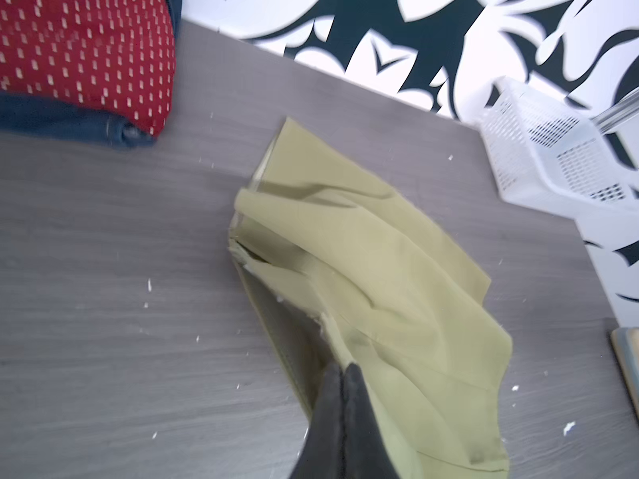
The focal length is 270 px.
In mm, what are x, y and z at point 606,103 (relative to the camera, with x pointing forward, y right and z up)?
(586, 696, 307)

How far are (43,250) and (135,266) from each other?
0.070 meters

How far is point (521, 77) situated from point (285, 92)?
50.1 centimetres

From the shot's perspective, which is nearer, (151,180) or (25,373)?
(25,373)

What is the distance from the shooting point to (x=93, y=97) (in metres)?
0.265

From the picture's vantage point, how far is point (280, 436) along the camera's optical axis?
0.881 feet

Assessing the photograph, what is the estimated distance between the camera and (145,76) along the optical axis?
0.293 metres

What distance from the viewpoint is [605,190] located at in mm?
583

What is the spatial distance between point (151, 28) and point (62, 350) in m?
0.325

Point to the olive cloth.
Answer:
(362, 270)

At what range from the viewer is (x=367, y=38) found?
463mm

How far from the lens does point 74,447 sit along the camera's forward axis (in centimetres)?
22.4

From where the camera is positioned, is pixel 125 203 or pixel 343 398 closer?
pixel 343 398

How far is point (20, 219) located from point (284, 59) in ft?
1.278

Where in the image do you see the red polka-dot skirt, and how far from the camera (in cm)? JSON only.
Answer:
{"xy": [59, 58], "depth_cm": 25.3}

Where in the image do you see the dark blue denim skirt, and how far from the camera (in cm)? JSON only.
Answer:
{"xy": [30, 120], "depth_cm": 27.8}

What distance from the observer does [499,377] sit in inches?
14.20

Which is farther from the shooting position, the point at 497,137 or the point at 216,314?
the point at 497,137

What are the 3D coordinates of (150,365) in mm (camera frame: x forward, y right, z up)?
(255, -149, -104)

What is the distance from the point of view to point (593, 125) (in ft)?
2.004
